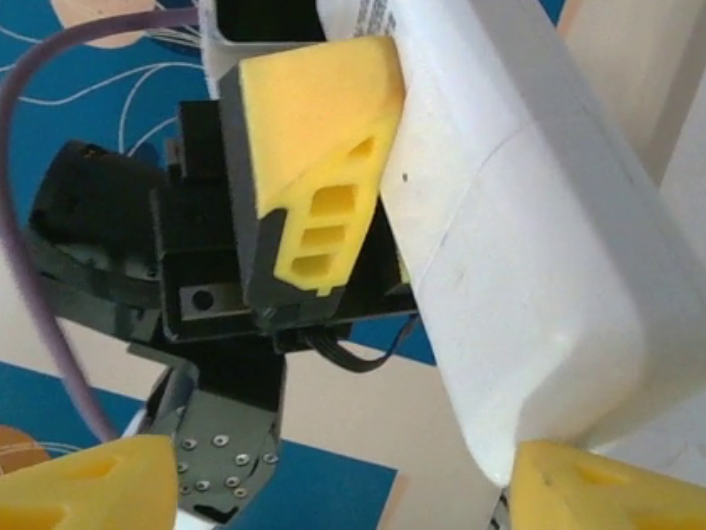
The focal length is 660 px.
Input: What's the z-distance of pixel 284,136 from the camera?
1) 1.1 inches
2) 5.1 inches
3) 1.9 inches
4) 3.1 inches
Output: 2
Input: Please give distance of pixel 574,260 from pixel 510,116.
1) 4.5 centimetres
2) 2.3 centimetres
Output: 2
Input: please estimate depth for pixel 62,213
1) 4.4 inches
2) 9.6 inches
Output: 2
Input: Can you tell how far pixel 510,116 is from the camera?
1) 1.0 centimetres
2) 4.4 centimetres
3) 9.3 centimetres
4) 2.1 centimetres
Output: 3
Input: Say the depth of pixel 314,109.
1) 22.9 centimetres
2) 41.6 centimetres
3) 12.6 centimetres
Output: 3
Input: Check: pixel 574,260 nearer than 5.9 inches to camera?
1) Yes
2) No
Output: 1
